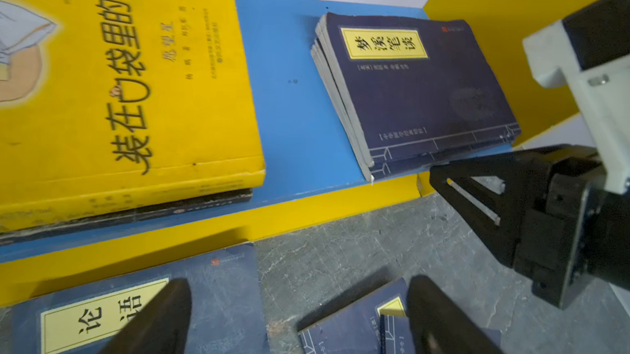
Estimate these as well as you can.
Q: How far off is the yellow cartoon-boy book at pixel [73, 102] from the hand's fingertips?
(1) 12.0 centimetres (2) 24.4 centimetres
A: 1
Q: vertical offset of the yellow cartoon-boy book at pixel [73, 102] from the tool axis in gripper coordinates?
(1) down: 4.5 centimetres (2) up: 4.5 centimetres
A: 2
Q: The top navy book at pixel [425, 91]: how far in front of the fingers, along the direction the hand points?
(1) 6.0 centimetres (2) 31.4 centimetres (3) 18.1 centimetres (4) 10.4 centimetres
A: 3
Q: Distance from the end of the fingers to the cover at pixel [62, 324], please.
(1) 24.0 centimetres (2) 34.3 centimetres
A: 1
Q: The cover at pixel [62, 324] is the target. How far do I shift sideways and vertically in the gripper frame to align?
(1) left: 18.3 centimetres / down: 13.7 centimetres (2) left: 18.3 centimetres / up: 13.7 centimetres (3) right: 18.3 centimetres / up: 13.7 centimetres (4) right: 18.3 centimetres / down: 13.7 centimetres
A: 1
